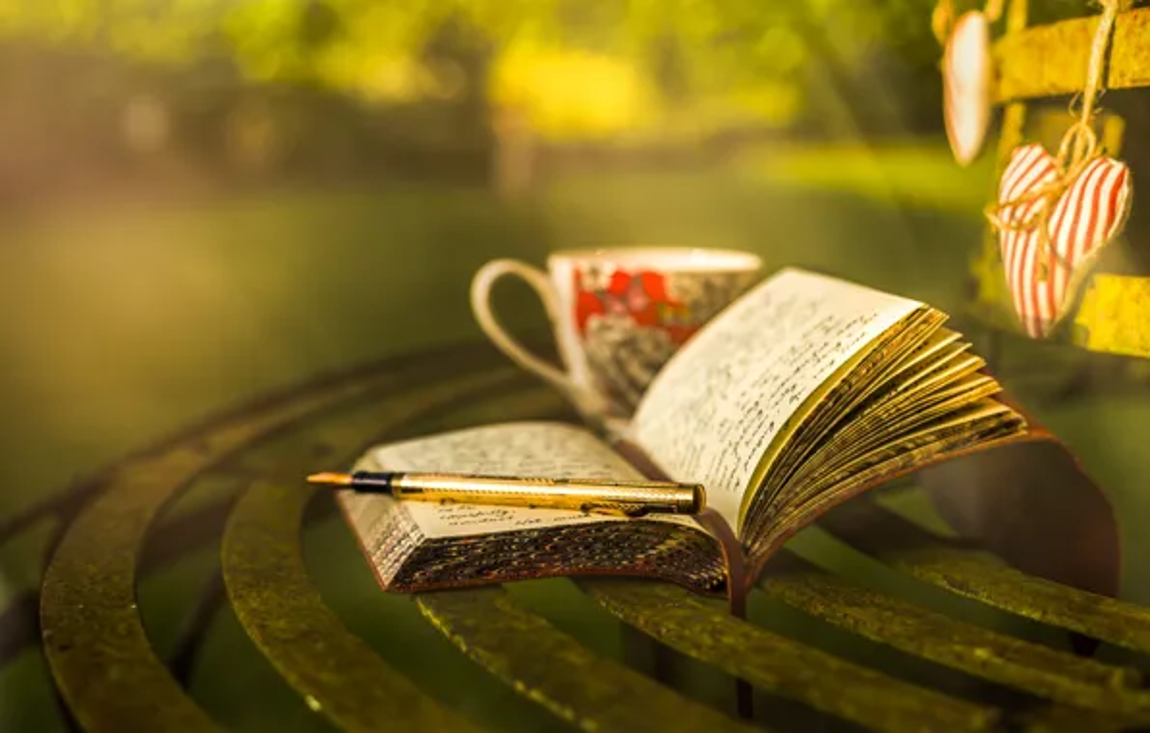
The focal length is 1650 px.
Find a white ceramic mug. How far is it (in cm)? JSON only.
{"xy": [618, 313], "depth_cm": 68.9}
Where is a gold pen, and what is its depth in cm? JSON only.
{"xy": [527, 490], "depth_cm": 54.3}
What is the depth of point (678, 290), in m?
0.686
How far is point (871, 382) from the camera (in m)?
0.528
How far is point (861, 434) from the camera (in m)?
0.530
